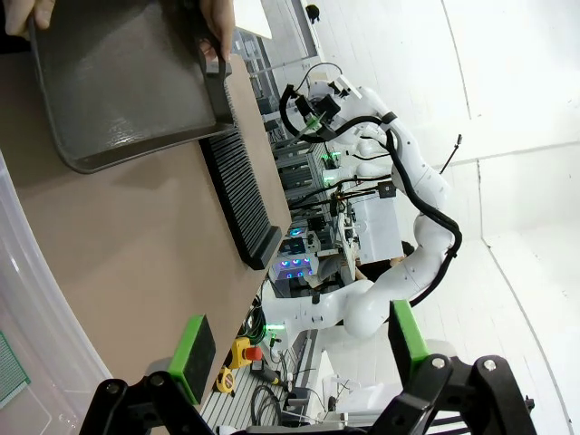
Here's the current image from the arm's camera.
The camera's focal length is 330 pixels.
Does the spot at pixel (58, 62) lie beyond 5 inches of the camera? Yep
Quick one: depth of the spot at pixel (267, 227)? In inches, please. 34.4 inches
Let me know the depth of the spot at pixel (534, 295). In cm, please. 327.9 centimetres
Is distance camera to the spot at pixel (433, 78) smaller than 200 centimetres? Nope
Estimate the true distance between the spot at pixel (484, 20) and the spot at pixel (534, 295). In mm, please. 3594 millimetres
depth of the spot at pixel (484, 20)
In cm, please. 314.4 centimetres
